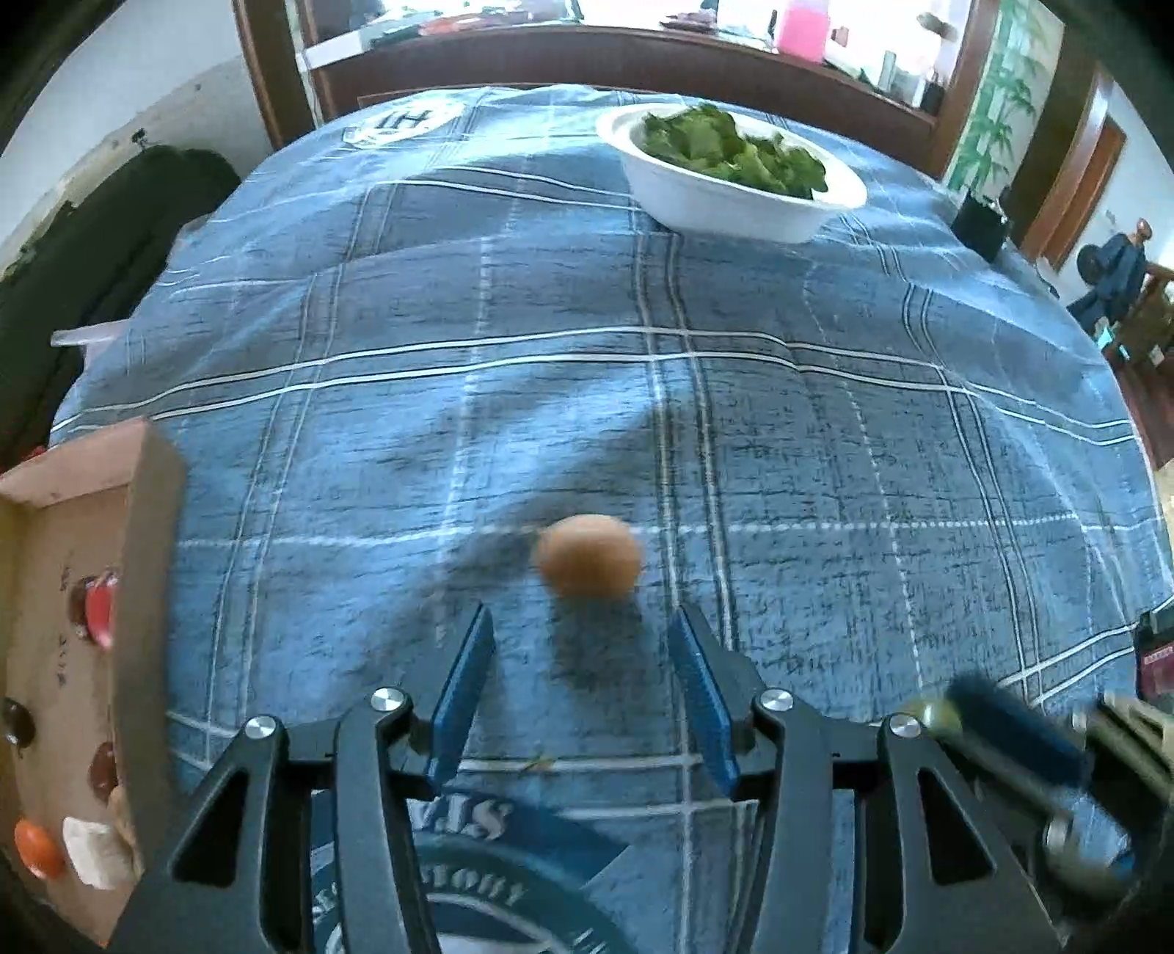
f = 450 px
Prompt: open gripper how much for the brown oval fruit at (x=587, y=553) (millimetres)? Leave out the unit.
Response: 30

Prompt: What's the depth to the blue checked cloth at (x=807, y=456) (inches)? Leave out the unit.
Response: 6.0

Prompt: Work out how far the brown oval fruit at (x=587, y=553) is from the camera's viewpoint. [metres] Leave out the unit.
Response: 0.115

